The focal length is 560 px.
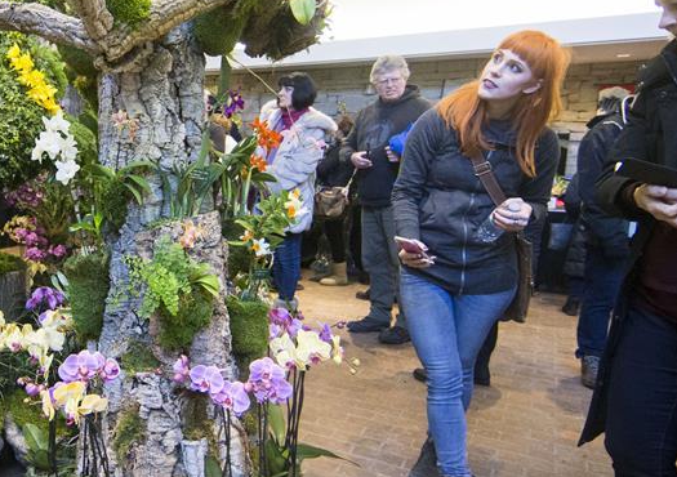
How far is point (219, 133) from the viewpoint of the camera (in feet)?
15.7

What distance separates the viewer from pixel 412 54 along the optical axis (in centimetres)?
663

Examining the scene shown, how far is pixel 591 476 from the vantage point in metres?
2.60

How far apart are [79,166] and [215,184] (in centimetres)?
46

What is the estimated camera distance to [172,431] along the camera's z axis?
5.73ft

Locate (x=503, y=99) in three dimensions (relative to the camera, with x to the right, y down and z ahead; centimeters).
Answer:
(61, -51, 208)

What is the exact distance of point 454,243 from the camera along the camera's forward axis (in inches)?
81.9

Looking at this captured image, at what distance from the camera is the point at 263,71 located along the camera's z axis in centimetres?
786

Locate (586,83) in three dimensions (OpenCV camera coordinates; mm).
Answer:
(3020, -1903, 6886)

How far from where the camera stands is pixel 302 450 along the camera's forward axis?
1.97 metres

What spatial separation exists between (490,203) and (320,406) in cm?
166

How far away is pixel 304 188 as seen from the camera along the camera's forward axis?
4326 millimetres

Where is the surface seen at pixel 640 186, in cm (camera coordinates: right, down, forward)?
(79, -14, 149)

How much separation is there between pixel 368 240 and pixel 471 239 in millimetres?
2410

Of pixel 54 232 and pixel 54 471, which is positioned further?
pixel 54 232

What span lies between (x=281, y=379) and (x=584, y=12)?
5764 millimetres

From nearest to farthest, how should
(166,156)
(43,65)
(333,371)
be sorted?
(166,156) < (43,65) < (333,371)

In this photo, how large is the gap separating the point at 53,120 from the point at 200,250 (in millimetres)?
654

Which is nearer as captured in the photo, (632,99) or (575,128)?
(632,99)

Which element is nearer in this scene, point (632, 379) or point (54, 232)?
point (632, 379)

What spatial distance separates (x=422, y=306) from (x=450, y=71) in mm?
5878

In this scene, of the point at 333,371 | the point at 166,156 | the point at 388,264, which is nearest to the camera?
the point at 166,156

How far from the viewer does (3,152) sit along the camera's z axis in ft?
7.61
